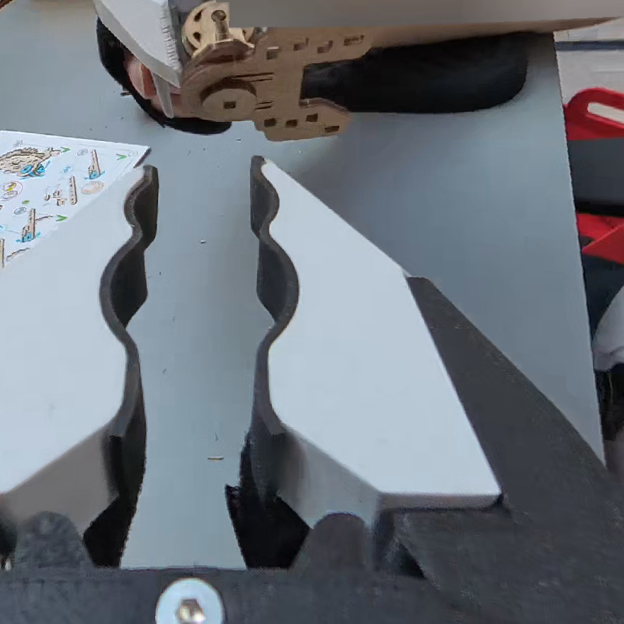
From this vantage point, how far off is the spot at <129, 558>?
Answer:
It's about 8.4 in away.
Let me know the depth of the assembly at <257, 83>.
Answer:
That's 5.6 in.
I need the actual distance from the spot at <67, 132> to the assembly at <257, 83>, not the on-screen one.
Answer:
Estimated: 12.4 in.
